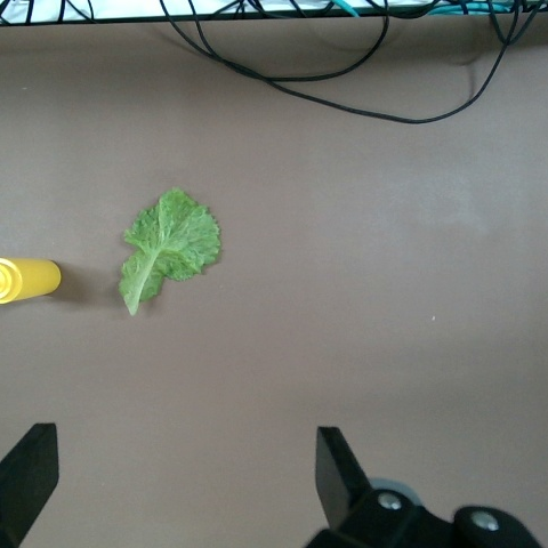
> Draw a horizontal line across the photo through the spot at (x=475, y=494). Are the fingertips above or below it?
Above
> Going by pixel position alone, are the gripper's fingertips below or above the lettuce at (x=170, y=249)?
Below
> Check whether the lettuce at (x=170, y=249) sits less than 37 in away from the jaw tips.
Yes
